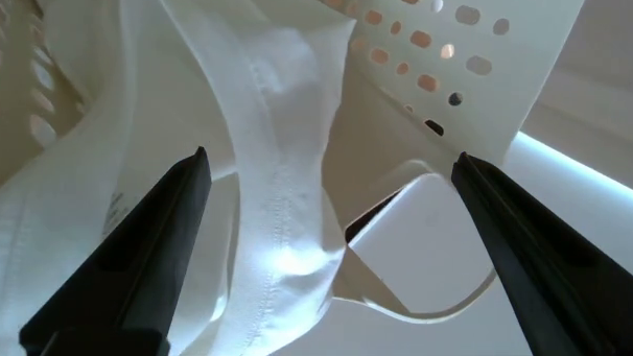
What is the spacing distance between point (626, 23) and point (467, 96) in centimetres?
34.3

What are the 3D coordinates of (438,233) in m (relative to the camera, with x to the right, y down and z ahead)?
(0.272, 0.124, 0.766)

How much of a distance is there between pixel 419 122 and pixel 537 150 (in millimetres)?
545

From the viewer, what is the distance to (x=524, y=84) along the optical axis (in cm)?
31.5

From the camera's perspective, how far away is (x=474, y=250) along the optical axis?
2.355 feet

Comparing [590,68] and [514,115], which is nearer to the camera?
[514,115]

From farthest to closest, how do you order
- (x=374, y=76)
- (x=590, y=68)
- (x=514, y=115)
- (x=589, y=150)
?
1. (x=589, y=150)
2. (x=590, y=68)
3. (x=374, y=76)
4. (x=514, y=115)

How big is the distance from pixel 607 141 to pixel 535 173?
132 millimetres

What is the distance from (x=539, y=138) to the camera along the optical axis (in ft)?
2.48

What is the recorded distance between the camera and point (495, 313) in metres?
0.65

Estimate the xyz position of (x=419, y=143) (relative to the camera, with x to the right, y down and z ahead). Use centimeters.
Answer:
(10.2, -3.4, 34.1)

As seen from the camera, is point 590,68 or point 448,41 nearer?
point 448,41

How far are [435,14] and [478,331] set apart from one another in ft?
1.91

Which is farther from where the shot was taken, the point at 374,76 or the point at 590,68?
the point at 590,68

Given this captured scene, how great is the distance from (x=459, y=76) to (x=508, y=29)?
57mm

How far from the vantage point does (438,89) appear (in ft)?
1.17

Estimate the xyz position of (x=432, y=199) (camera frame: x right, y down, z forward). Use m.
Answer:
(0.274, 0.052, 0.806)

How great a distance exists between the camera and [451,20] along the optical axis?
1.152 ft

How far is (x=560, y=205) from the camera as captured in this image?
684 mm

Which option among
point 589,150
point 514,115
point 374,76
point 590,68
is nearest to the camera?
point 514,115

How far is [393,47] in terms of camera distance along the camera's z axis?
1.271ft

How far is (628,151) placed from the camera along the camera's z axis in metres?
0.64

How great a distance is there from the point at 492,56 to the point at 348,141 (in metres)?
0.16
